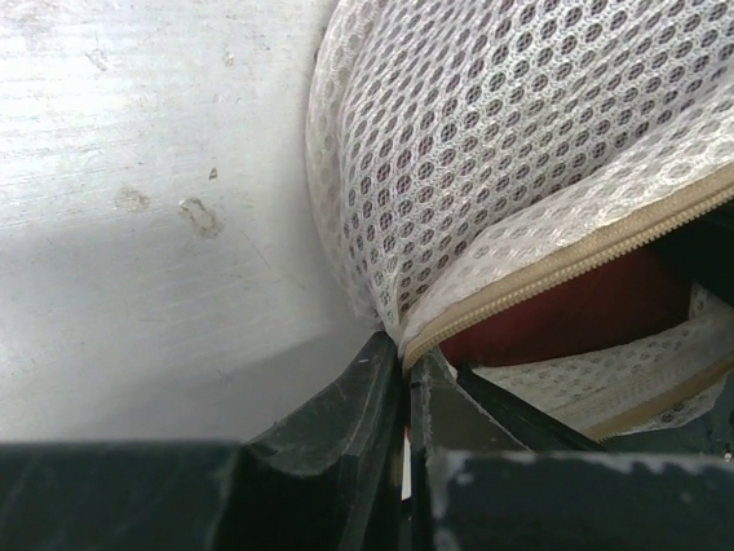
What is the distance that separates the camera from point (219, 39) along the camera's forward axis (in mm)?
147

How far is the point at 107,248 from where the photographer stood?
0.461 feet

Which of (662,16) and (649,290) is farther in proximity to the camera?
(649,290)

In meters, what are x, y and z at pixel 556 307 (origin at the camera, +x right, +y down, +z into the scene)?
(0.053, 0.009, 0.152)

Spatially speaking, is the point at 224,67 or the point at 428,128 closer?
the point at 428,128

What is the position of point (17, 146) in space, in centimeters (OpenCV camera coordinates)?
(-7.6, -2.8, 13.0)

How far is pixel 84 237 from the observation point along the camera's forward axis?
138 millimetres

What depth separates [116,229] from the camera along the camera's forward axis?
0.141 metres

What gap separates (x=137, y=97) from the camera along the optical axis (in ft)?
0.458

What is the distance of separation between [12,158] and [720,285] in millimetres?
183

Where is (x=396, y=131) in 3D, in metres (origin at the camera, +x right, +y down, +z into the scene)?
(0.007, -0.032, 0.126)

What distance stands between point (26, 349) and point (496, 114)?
0.118 metres

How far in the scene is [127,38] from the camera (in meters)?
0.137

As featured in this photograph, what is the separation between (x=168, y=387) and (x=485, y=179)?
0.319 ft

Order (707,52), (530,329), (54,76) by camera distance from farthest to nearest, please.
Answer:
(530,329) → (54,76) → (707,52)

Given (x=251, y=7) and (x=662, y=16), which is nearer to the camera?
(x=662, y=16)

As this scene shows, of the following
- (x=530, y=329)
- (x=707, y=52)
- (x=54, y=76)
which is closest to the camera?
(x=707, y=52)

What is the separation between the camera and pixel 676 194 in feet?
0.319

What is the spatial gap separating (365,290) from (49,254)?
0.237 ft

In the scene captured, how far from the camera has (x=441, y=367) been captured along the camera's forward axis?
0.114 m

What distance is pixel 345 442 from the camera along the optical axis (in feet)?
0.257

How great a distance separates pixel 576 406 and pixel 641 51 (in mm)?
96

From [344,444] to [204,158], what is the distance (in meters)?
0.097
